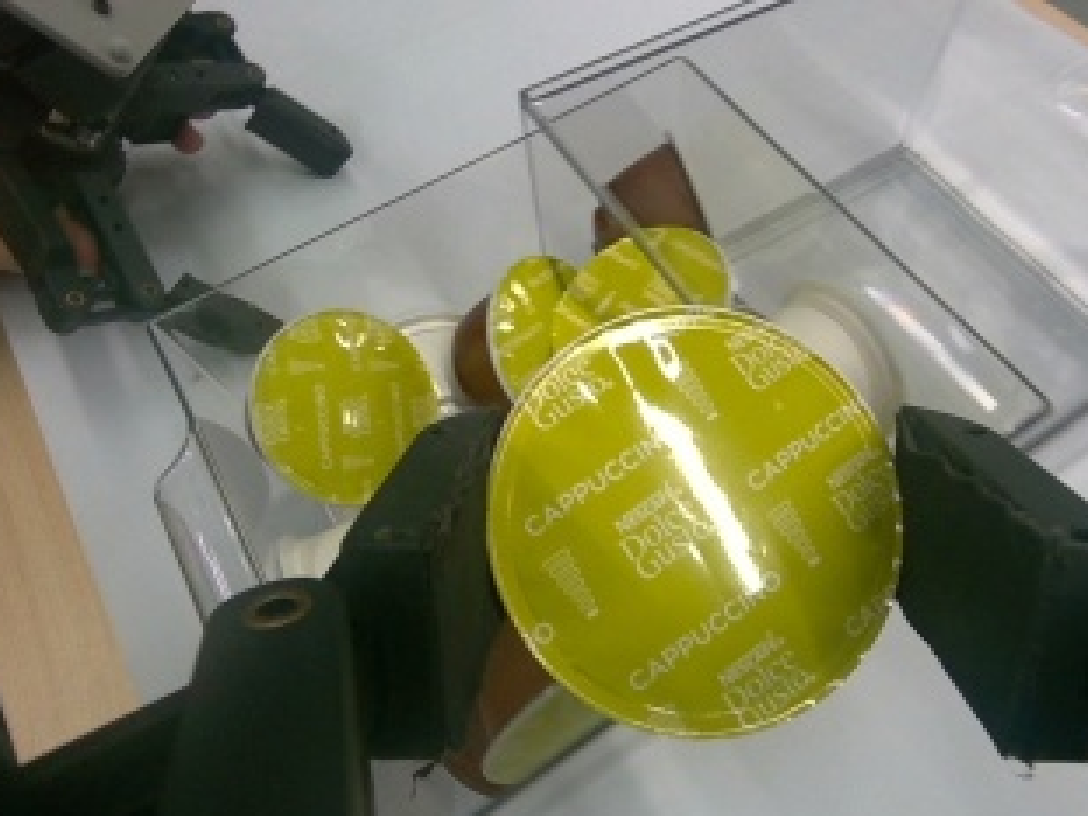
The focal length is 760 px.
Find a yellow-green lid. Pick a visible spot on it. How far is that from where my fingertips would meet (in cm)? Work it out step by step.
Where the fingertips would meet: pixel (692, 464), depth ≈ 11.2 cm
Yellow-green lid: pixel (694, 520), depth ≈ 8.9 cm
Forward = object depth − fingertip depth = 8.9 − 11.2 = -2.3 cm
Right of the fingertips ≈ -0.2 cm
Down from the fingertips ≈ 0.5 cm
Distance = √(forward² + right² + down²) = √((-2.3)² + (-0.2)² + 0.5²) = 2.4 cm
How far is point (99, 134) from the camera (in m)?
0.254
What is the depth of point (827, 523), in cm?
9.1
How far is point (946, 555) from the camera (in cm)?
8.4
